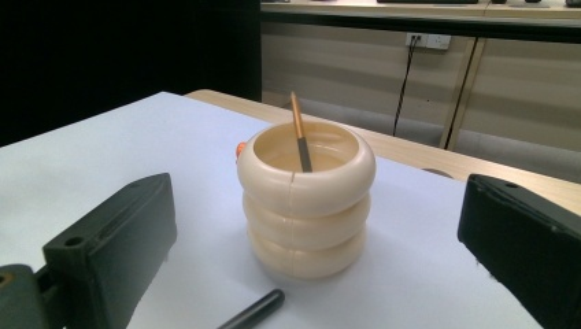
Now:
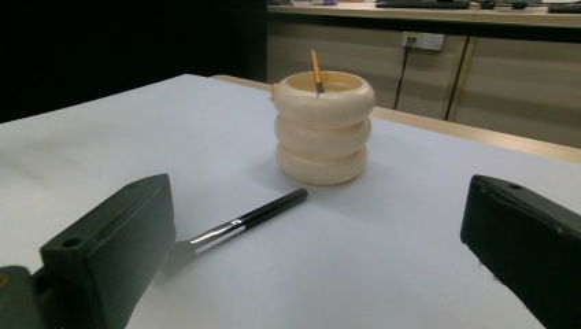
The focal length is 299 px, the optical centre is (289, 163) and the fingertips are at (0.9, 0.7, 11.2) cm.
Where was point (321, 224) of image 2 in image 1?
out of view
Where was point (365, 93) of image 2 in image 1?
[361, 161]
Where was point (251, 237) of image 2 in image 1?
out of view
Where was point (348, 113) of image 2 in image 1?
[337, 197]
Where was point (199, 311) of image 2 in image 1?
out of view
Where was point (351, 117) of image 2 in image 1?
[341, 202]
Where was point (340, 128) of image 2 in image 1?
[326, 215]
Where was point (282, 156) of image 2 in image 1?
[255, 239]
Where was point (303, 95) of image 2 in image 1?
[275, 172]
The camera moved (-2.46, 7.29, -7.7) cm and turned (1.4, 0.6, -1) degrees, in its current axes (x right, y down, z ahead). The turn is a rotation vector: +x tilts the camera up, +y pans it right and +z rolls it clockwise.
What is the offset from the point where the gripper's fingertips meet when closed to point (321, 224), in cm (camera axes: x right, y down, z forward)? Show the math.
In image 1: out of view, so can't triangulate
Depth ≈ 26.4 cm
Right of the camera = (x - centre x) · depth / focal length = (321 - 289) · 26.4 / 299 = 2.8 cm
Down from the camera = (y - centre y) · depth / focal length = (224 - 163) · 26.4 / 299 = 5.4 cm
Offset = (right, down, depth) - fingertips = (2.8, 5.4, 26.4) - (0.9, 0.7, 11.2) = (1.9, 4.7, 15.2) cm
Would closing now pinch that exact spot? no
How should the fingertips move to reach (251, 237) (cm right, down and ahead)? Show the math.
In image 1: out of view, so can't triangulate
Depth ≈ 25.2 cm
Right of the camera = (x - centre x) · depth / focal length = (251 - 289) · 25.2 / 299 = -3.2 cm
Down from the camera = (y - centre y) · depth / focal length = (237 - 163) · 25.2 / 299 = 6.2 cm
Offset = (right, down, depth) - fingertips = (-3.2, 6.2, 25.2) - (0.9, 0.7, 11.2) = (-4.1, 5.5, 14.0) cm
Would closing now pinch that exact spot? no
